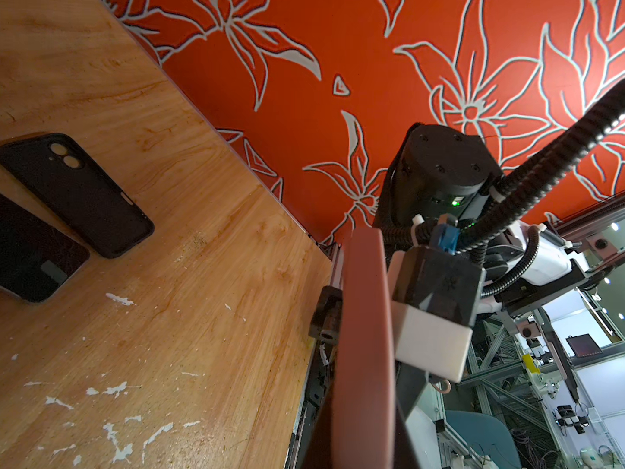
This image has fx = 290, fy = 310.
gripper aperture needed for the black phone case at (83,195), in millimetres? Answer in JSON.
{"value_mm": 79}
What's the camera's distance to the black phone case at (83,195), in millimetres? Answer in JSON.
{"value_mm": 348}
